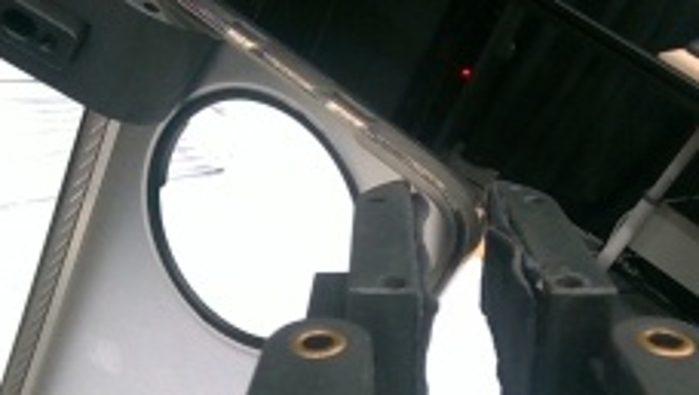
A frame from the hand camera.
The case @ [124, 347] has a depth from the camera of 0.5ft.
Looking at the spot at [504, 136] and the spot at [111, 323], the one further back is the spot at [504, 136].
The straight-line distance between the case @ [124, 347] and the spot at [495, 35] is 4.8ft.
